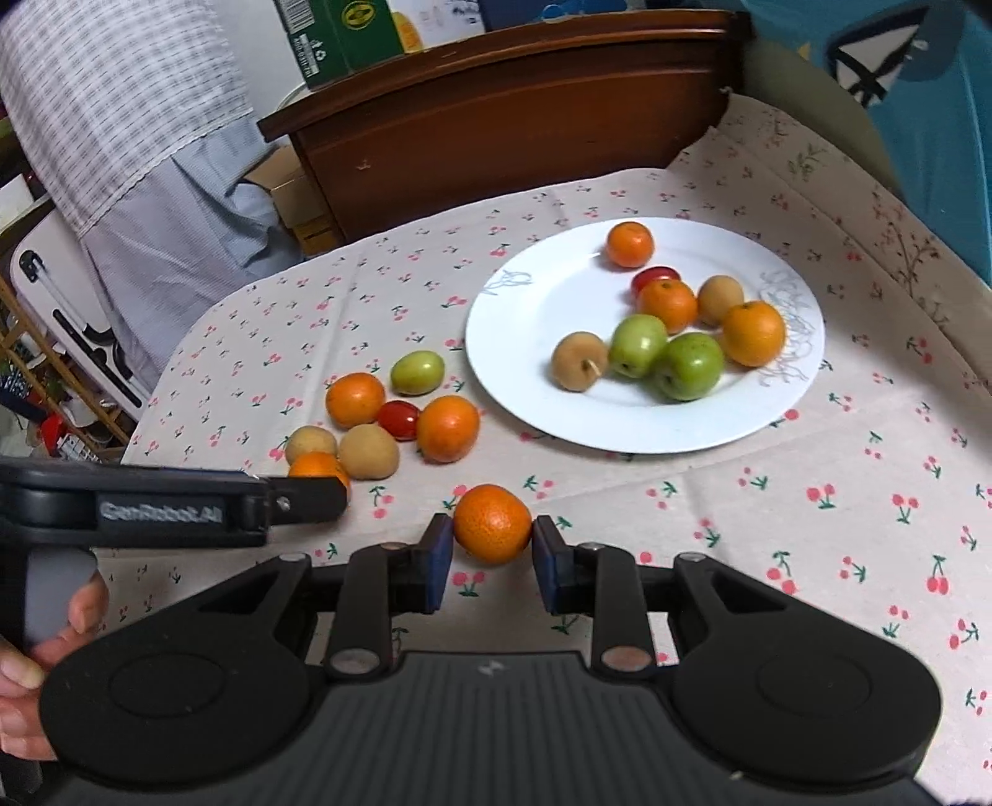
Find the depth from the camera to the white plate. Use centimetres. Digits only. 28.9
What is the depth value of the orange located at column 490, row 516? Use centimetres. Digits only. 14.1
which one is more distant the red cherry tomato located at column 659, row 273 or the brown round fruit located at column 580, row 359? red cherry tomato
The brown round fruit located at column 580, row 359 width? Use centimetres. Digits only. 2.9
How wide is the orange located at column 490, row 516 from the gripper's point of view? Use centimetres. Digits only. 2.5
